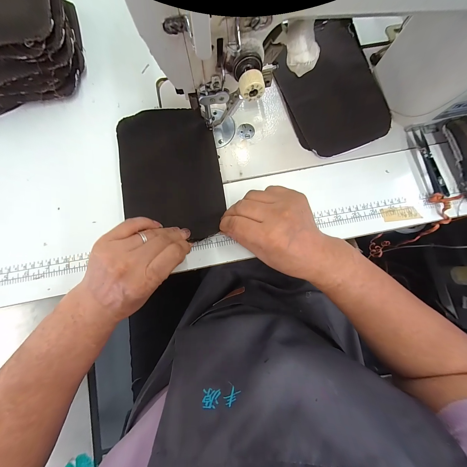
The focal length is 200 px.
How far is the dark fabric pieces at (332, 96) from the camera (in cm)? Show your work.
Endpoints: (317, 20), (368, 143)
Physical span ≈ 19.6 cm
Span in the image = √((368 - 317)² + (143 - 20)²) = 133 px
Depth = focal length · physical span / span in the image = 200 · 19.6 / 133 = 29.5 cm
